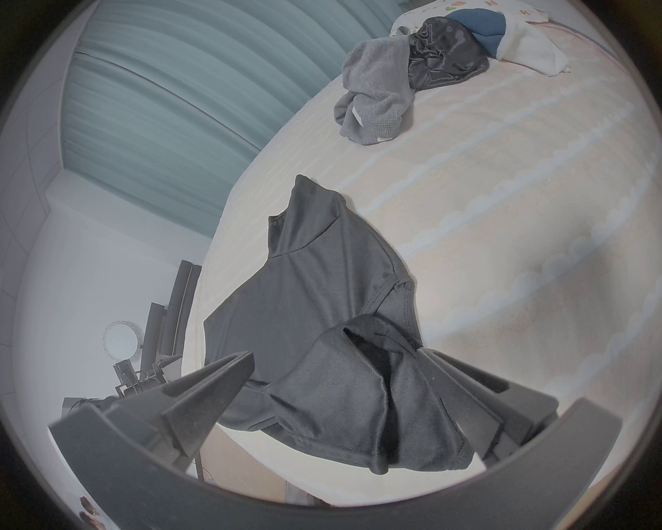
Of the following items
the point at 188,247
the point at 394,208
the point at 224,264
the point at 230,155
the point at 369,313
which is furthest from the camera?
the point at 188,247

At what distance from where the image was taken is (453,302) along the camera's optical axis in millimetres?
121

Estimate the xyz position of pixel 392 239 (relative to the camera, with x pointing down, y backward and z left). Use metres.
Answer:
(-0.026, -0.177, -0.064)

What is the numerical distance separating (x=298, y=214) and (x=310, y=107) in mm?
771

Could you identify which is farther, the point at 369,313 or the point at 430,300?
the point at 369,313

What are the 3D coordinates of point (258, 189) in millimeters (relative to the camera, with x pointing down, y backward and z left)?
(-284, -620, 273)

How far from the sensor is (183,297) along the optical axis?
68.84 inches

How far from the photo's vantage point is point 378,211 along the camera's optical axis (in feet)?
0.660

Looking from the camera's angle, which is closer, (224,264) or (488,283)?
(488,283)

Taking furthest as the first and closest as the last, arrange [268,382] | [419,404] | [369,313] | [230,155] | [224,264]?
[230,155], [224,264], [268,382], [369,313], [419,404]

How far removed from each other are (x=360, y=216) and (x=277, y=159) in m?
0.580

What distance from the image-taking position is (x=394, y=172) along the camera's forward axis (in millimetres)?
203

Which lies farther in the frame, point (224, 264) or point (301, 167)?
point (224, 264)

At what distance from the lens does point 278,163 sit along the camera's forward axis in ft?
1.904

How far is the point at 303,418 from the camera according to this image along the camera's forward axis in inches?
6.18

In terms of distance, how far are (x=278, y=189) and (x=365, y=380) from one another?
1.559 ft

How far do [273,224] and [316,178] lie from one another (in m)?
0.123

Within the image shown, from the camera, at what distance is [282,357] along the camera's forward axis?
0.728 feet

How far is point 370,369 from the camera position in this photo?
139 mm

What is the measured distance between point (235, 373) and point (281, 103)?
1.575 meters

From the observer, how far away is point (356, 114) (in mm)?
251

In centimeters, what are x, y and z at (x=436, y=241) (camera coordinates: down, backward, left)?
(-2.1, -14.5, -9.5)

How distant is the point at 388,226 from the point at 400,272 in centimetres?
5.8
